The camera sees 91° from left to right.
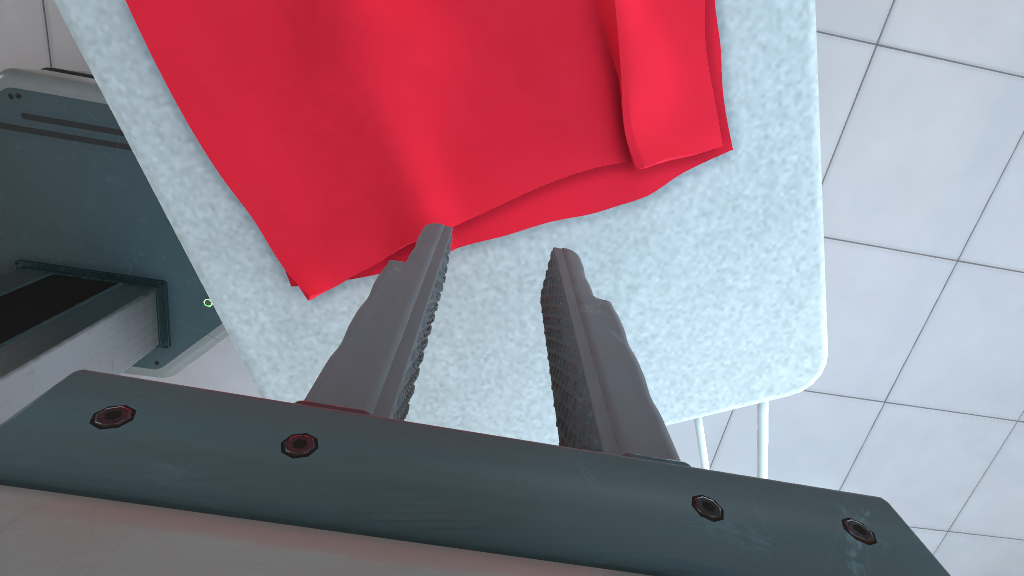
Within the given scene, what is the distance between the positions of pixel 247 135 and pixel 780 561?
28.8 cm

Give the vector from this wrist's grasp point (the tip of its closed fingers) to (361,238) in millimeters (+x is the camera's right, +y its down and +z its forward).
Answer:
(-79, -18, 79)

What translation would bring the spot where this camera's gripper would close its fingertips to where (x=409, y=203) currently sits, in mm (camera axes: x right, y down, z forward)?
(-50, -36, 66)

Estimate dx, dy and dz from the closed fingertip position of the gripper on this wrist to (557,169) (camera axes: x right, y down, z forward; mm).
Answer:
(31, -55, 71)

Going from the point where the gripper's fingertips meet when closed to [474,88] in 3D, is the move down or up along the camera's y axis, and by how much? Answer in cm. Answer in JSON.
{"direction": "up", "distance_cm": 9.3}

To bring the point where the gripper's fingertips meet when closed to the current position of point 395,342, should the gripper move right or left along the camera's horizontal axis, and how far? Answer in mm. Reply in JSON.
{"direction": "left", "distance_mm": 21}

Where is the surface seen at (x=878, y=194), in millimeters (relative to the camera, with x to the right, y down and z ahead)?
(872, -223, 1210)

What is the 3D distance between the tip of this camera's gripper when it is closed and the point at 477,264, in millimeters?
101

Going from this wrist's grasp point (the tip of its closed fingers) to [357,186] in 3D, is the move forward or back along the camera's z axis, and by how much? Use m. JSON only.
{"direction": "forward", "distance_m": 0.070}

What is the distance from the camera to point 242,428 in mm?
70

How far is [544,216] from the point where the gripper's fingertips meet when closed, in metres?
0.09

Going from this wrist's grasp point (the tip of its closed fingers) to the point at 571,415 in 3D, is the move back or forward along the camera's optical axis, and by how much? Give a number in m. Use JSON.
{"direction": "back", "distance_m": 0.083}

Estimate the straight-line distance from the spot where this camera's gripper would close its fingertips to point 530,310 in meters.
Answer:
0.12

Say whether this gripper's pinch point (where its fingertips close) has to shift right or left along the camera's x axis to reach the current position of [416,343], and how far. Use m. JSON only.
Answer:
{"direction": "left", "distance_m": 0.018}

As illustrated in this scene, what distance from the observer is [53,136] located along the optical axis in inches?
33.30

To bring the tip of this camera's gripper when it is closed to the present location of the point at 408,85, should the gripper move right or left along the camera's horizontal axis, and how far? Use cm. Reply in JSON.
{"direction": "left", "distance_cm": 4.6}

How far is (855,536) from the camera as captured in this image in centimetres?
7.5

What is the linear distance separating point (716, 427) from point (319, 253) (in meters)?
1.40

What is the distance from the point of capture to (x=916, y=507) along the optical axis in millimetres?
1575

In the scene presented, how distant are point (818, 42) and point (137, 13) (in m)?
1.25
